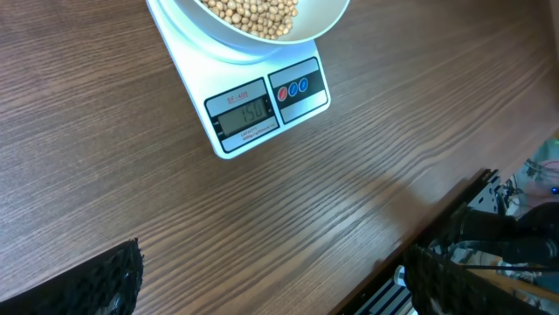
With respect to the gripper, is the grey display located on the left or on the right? Left
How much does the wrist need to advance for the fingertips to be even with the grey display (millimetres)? Around 194 millimetres
